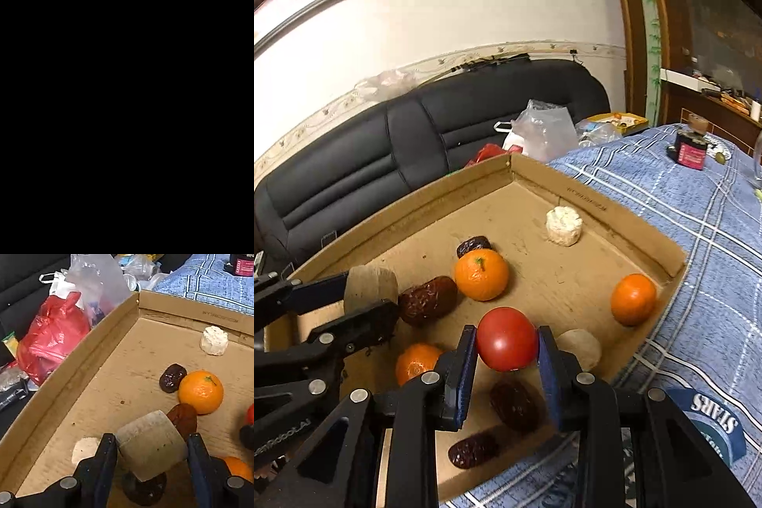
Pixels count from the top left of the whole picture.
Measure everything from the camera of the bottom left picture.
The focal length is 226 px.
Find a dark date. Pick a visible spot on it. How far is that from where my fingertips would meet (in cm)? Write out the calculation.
Where the fingertips would meet: at (151, 439), depth ≈ 13.1 cm
Dark date: at (172, 378), depth ≈ 18.7 cm
Forward = object depth - fingertip depth = 18.7 - 13.1 = 5.6 cm
Right of the fingertips ≈ 1.7 cm
Down from the fingertips ≈ -3.7 cm
Straight-line distance = sqrt(forward^2 + right^2 + down^2) = sqrt(5.6^2 + 1.7^2 + (-3.7)^2) = 6.9 cm
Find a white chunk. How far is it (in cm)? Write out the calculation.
Location: (213, 341)
Edges: (201, 337), (228, 345)
Size in the image = sqrt((228 - 201)^2 + (345 - 337)^2) = 28 px
Real size ≈ 3.0 cm
Depth = focal length * real size / size in the image = 226 * 3.0 / 28 = 24.2 cm
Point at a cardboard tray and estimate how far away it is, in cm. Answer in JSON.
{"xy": [65, 386], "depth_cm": 17.1}
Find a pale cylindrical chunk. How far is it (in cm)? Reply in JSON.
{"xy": [152, 450], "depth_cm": 10.7}
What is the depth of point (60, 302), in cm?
56.8
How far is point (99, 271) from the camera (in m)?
0.602
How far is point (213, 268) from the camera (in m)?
0.418
